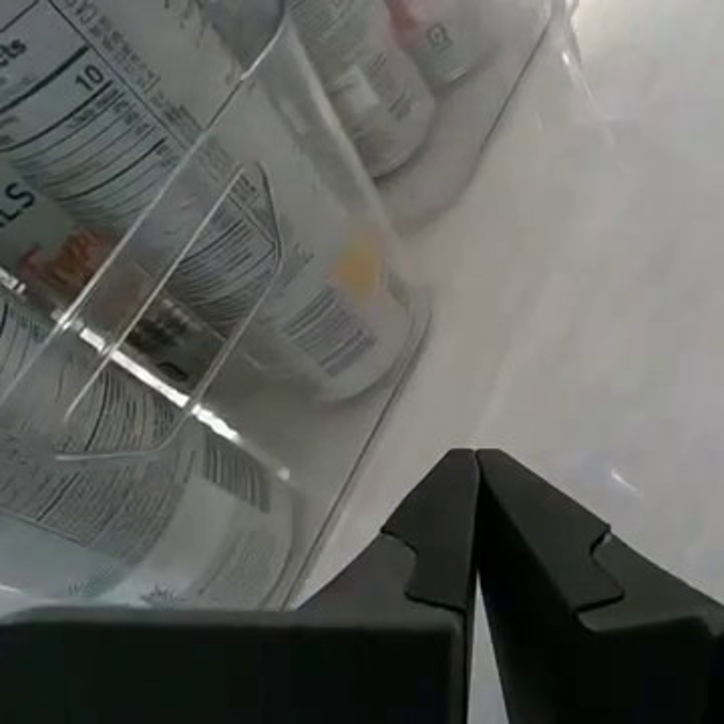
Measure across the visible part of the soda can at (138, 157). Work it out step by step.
Real size ≈ 5.3 cm
Edge pixels: (84, 226), (226, 48)
Size in pixels = √((226 − 84)² + (226 − 48)²) = 228 px
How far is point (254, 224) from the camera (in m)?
0.163
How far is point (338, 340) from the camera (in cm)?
19.7
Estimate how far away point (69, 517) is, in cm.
13.8
